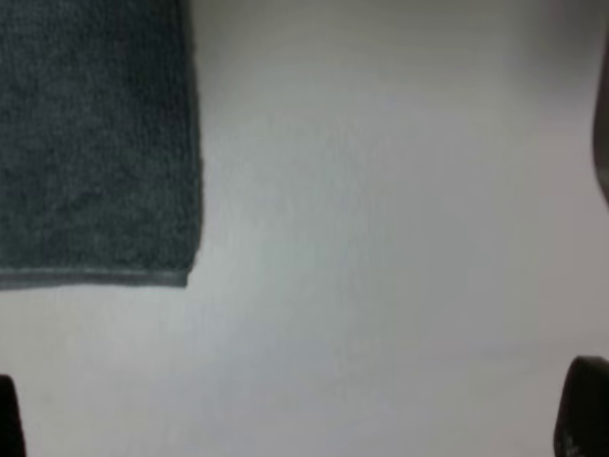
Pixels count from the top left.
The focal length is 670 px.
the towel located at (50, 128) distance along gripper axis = 8.3 cm
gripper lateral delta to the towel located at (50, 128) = 6.1 cm to the left
